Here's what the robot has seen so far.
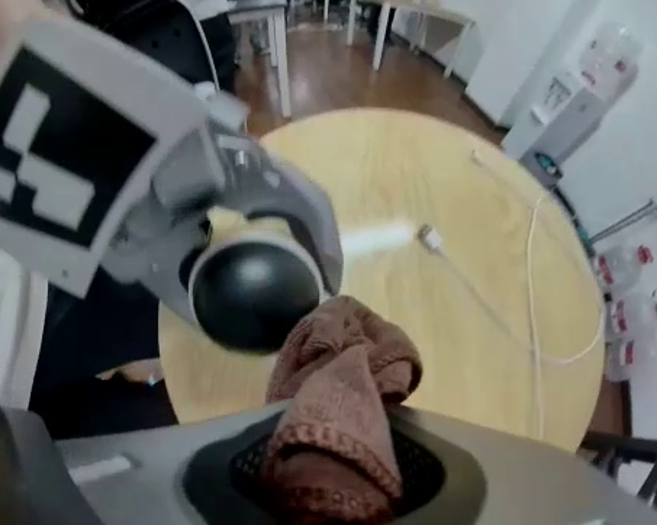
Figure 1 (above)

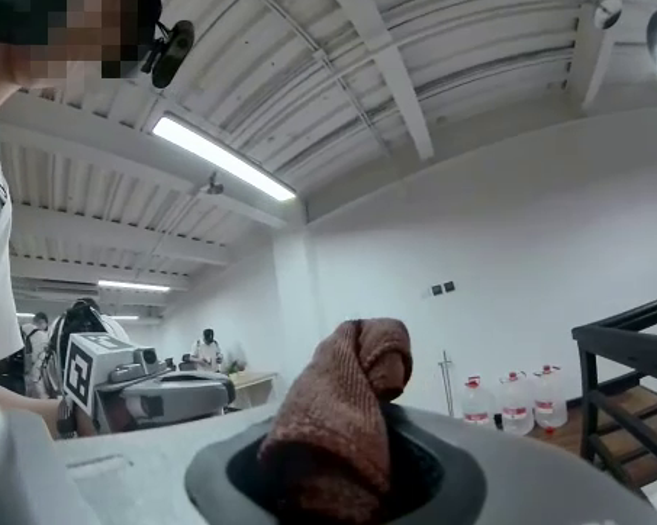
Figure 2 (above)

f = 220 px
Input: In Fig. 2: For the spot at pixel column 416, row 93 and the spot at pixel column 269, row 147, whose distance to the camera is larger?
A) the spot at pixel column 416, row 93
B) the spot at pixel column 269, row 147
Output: B)
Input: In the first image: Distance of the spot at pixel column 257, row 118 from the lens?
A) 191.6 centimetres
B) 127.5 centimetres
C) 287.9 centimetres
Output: B)
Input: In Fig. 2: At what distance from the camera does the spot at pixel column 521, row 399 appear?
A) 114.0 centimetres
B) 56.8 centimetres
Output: A)
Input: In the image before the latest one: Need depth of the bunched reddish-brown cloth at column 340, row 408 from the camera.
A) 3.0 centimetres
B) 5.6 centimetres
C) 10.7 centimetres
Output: B)
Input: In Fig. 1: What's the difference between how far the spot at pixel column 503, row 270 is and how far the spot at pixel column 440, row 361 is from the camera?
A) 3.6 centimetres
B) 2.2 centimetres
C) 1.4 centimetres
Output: A)
